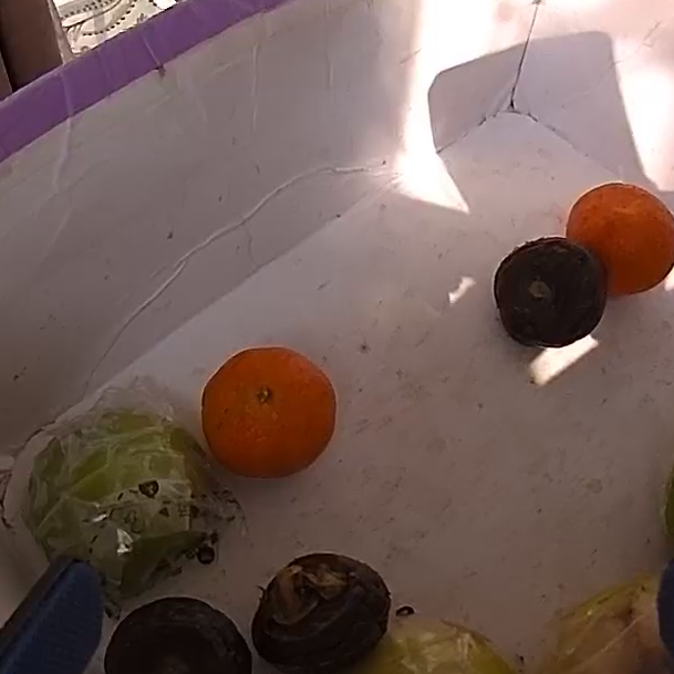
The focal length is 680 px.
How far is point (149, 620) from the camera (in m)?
0.17
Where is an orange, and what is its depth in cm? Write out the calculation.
Location: (265, 401)
Edges: (201, 412), (334, 412)
Apparent span = 334 − 201 = 133 px
Actual span ≈ 4.0 cm
Distance from the camera = focal length × actual span / apparent span = 680 × 4.0 / 133 = 20.5 cm
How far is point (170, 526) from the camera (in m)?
0.18
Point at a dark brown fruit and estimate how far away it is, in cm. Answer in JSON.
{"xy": [178, 661], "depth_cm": 16.2}
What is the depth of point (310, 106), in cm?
22.4
